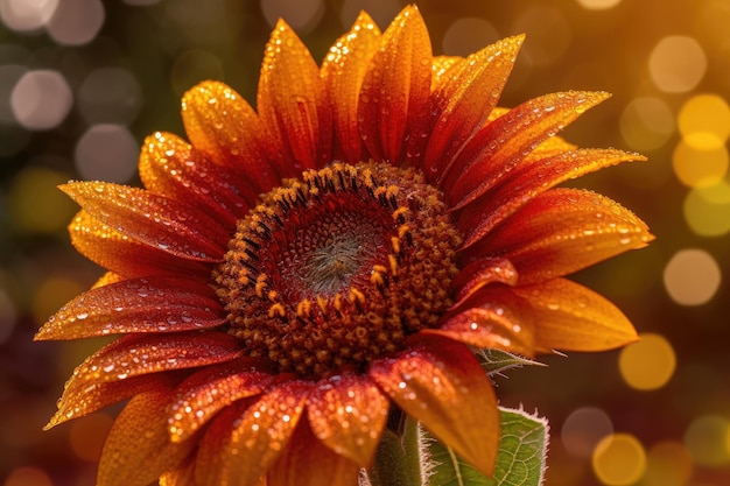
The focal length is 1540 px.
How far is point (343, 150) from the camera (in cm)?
34.9
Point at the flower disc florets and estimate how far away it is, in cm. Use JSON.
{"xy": [338, 266], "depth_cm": 32.4}
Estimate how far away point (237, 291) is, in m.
0.33
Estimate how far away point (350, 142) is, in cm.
34.7
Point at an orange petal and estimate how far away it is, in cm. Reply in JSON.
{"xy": [135, 309], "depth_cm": 31.1}
